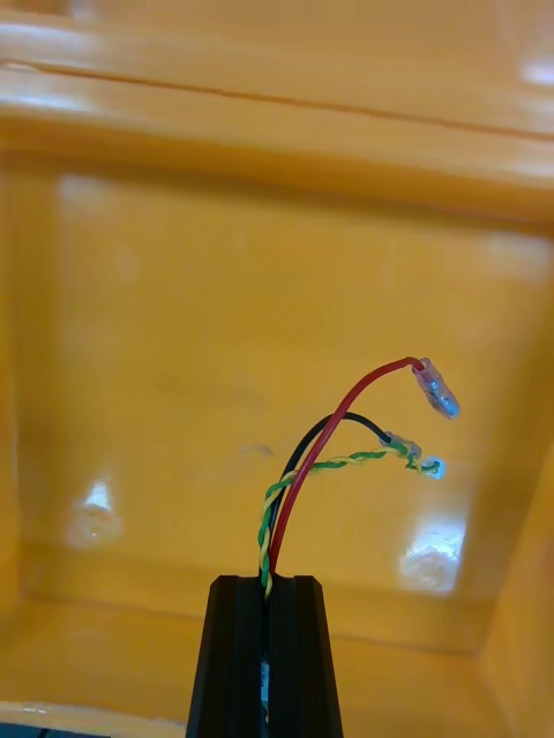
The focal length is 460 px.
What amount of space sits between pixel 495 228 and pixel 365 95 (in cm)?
10.8

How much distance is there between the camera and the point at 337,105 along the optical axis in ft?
0.48

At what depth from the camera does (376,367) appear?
240mm

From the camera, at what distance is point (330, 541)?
27.2 centimetres

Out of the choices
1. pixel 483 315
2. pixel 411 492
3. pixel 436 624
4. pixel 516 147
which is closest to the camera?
pixel 516 147

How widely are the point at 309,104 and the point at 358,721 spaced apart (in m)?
0.31

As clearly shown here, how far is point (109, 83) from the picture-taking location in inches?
5.80

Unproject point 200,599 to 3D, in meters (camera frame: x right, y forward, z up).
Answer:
(-0.043, 0.289, -0.147)

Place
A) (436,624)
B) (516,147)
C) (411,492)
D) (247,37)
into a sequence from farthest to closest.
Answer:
1. (436,624)
2. (411,492)
3. (247,37)
4. (516,147)

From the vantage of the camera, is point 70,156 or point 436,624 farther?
point 436,624

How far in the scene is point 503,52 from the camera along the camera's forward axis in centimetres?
19.6

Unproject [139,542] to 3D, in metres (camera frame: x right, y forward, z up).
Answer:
(-0.078, 0.277, -0.106)

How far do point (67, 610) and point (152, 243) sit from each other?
0.773ft

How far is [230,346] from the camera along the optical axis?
23.9cm

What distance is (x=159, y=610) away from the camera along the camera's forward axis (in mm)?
293

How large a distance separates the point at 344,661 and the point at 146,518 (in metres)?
0.15

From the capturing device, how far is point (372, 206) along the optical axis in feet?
0.71

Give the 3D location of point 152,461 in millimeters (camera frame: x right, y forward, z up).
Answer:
(-65, 260, -53)

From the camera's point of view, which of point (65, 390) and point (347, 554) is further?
point (347, 554)

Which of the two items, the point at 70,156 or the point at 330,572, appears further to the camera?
the point at 330,572

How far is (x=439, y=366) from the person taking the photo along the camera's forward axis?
0.784 ft

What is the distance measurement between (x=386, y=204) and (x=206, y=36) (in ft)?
0.36

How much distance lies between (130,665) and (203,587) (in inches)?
2.30
